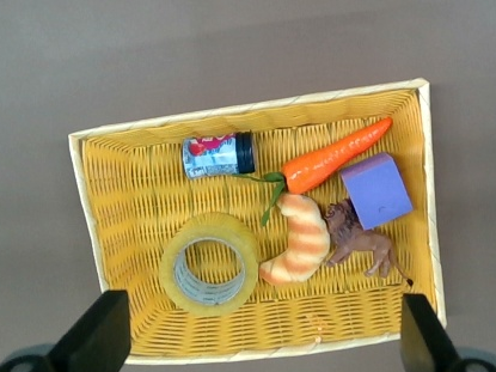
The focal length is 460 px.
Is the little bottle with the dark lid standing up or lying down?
It is lying on its side.
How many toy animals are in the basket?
Just one
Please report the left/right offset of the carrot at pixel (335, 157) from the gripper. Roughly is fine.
5 cm to the right
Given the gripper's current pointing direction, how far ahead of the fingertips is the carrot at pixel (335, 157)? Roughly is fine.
roughly 36 cm
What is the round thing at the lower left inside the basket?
A roll of tape
